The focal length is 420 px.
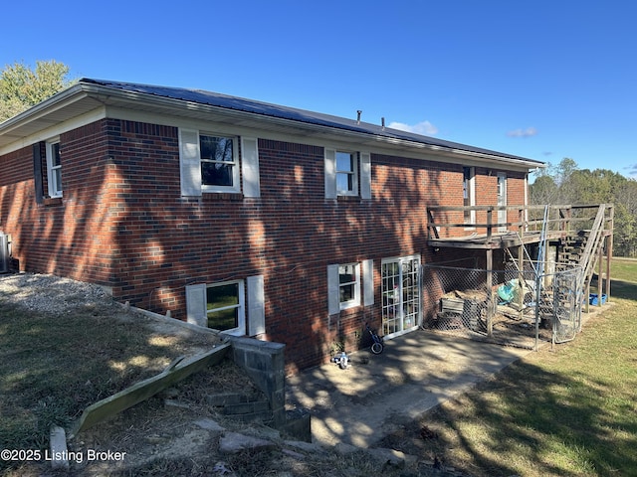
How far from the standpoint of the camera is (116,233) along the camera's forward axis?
666 cm

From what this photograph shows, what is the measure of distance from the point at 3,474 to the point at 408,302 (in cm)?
1095

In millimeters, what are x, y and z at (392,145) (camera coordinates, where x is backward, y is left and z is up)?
(-11469, -2013, 2527)

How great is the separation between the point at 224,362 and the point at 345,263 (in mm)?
5841

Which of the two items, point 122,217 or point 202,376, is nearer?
point 202,376

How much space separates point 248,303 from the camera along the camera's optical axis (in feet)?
27.8

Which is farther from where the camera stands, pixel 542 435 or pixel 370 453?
pixel 542 435

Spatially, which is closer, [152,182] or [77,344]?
[77,344]

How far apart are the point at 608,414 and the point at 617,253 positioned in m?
41.3

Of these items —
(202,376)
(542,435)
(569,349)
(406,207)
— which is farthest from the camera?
(406,207)

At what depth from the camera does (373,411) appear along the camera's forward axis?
24.4ft

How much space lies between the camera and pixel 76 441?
11.4ft

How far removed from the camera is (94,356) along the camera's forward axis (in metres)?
4.82

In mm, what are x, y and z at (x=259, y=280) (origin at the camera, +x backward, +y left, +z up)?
(-8688, 1218, -870)

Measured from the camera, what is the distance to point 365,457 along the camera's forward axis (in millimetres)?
4781

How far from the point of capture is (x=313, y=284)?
9859mm

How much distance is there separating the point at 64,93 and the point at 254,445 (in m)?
5.96

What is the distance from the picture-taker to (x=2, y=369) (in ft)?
14.8

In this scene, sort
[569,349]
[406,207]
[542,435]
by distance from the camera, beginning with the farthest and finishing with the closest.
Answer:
[406,207]
[569,349]
[542,435]

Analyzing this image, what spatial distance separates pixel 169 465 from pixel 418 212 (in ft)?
35.6

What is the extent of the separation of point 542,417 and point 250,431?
5351 millimetres

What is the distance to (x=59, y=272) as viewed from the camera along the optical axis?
27.0 feet

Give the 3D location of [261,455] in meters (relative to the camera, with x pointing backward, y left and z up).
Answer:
(-3.37, 0.46, -1.74)
